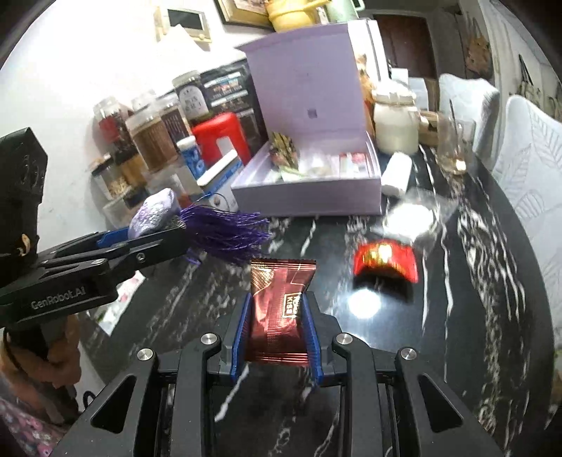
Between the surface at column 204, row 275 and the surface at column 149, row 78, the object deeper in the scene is the surface at column 149, row 78.
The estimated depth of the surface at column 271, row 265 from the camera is 5.4 inches.
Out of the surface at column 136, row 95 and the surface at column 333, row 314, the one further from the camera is the surface at column 136, row 95.
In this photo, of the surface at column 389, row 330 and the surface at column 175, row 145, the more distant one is the surface at column 175, row 145.
